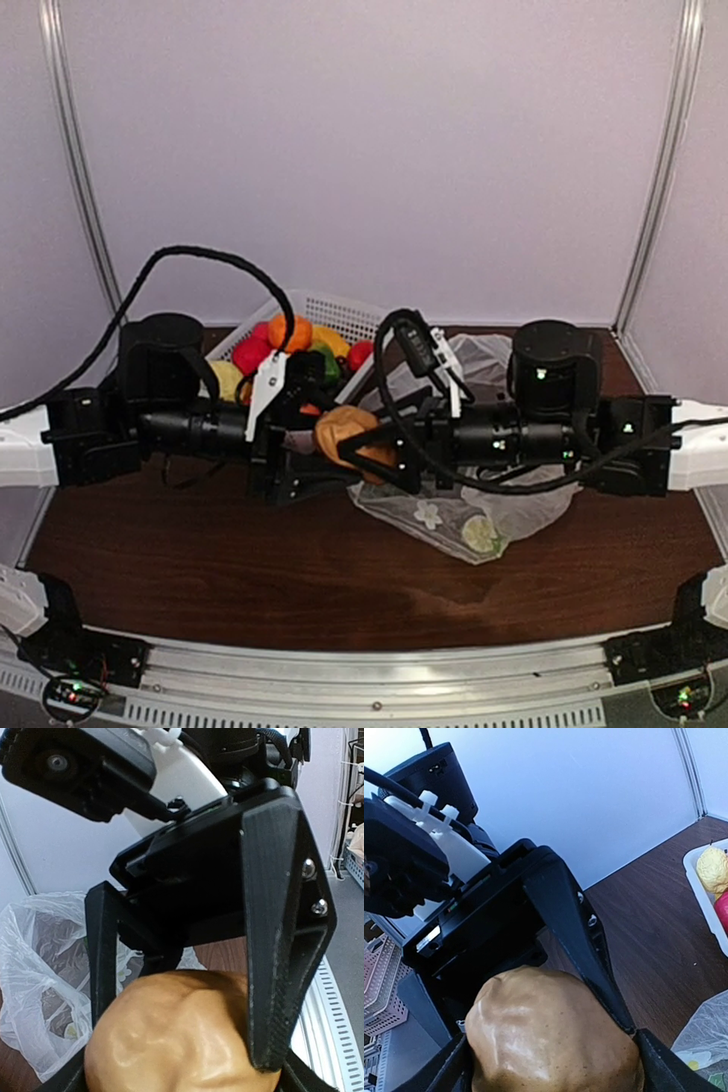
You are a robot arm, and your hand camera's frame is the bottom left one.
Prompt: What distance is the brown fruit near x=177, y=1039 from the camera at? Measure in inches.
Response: approximately 2.3 in

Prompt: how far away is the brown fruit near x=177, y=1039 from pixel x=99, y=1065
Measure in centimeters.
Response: approximately 2.3 cm

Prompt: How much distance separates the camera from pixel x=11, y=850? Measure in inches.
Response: approximately 27.7 in

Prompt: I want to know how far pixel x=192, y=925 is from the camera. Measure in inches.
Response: approximately 5.6 in

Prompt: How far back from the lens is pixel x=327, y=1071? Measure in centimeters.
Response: approximately 27.5 cm

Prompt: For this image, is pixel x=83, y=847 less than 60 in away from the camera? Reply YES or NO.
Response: YES

